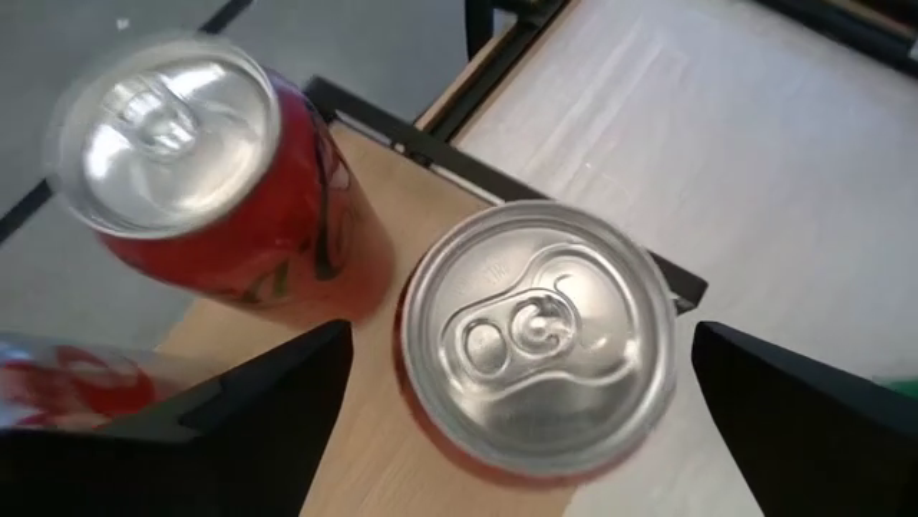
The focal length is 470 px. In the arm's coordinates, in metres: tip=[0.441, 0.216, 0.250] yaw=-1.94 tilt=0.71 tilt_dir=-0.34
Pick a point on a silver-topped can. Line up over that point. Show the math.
Silver-topped can: pixel (537, 316)
Where the gripper would land: (506, 344)
Error right in the image ≈ 0.005 m
Error up in the image ≈ 0.001 m
Image right, in the arm's axes = (cos(yaw), sin(yaw)) = (cos(-1.94), sin(-1.94)) = (-0.361, -0.933)
Image up, in the arm's axes = (-sin(yaw), cos(yaw)) = (0.933, -0.361)
Move = error right × image right + error up × image up = 0.005 × (-0.361, -0.933) + 0.001 × (0.933, -0.361) = (-0.001, -0.005) m
New position = tip + move = (0.441, 0.216) + (-0.001, -0.005) = (0.440, 0.211) m
Length of the move = √((-0.001)² + (-0.005)²) = 0.005 m
Lined up before the move (within 0.02 m)? 0.005 < 0.02, so yes
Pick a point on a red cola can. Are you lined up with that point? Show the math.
Red cola can: pixel (202, 174)
Where the gripper would land: (506, 344)
Error right in the image ≈ -0.068 m
Error up in the image ≈ 0.035 m
Image right, in the arm's axes = (cos(yaw), sin(yaw)) = (cos(-1.94), sin(-1.94)) = (-0.361, -0.933)
Image up, in the arm's axes = (-sin(yaw), cos(yaw)) = (0.933, -0.361)
Move = error right × image right + error up × image up = -0.068 × (-0.361, -0.933) + 0.035 × (0.933, -0.361) = (0.057, 0.051) m
New position = tip + move = (0.441, 0.216) + (0.057, 0.051) = (0.498, 0.267) m
Length of the move = √(0.057² + 0.051²) = 0.076 m
Lined up (within 0.02 m)? 0.076 ≥ 0.02, so no
